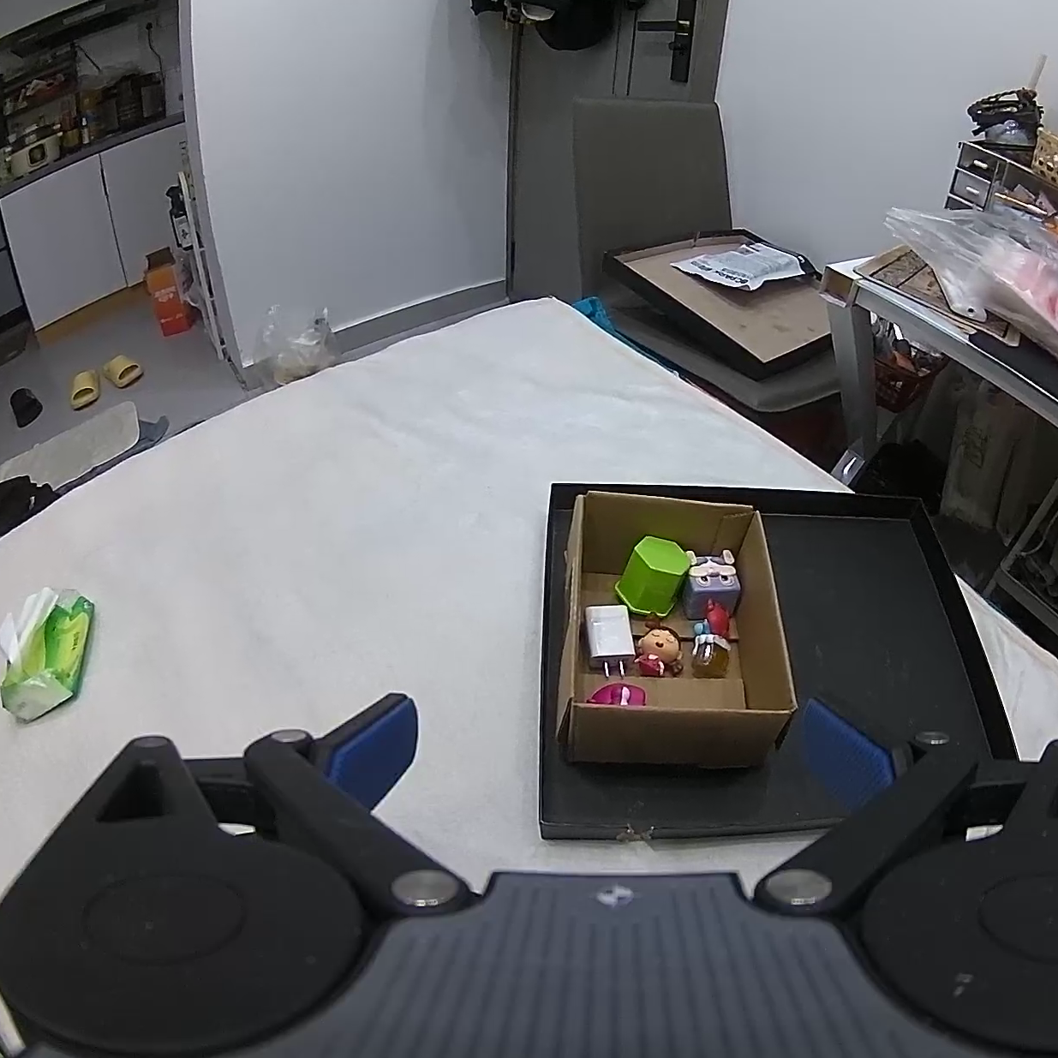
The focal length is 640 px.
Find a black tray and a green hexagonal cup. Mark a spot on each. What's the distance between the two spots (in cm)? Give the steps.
Black tray: at (869, 595), depth ≈ 59.6 cm
Green hexagonal cup: at (652, 574), depth ≈ 51.5 cm
Difference across the image ≈ 22.4 cm
Depth difference = 59.6 − 51.5 = 8.1 cm
Total distance = √(difference across the image² + depth difference²) = √(22.4² + 8.1²) = 23.8 cm
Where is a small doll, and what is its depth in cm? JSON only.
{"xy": [660, 644], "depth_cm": 50.4}
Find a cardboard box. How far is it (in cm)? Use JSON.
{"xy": [770, 630], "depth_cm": 46.2}
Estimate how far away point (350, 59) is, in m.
1.143
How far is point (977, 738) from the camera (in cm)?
49.2
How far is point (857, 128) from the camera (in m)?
0.890
